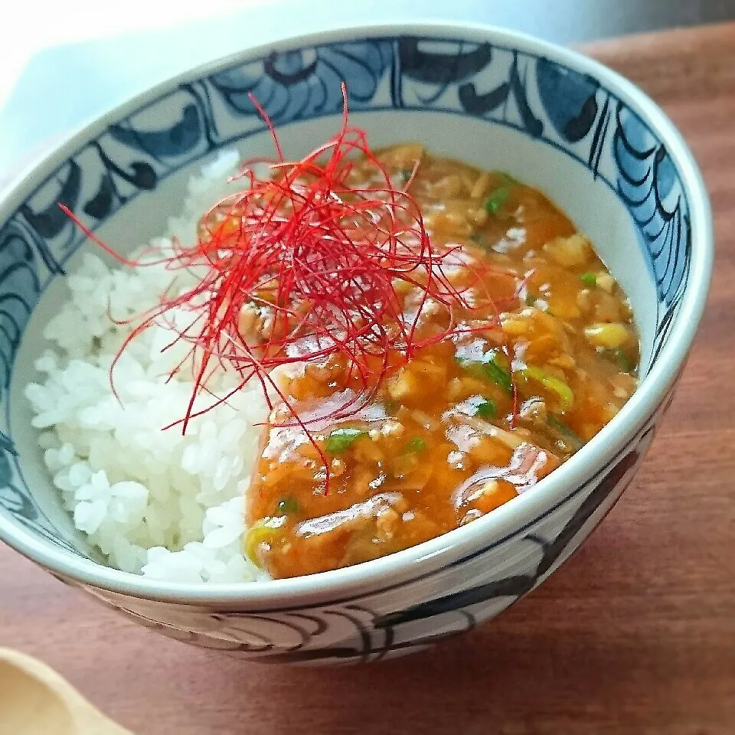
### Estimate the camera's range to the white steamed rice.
Close to 28.7 centimeters.

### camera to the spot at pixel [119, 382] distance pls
Roughly 30.0 centimeters.

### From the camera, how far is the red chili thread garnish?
I'd estimate 29.4 centimeters.

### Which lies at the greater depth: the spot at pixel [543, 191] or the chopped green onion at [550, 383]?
Looks like the spot at pixel [543, 191].

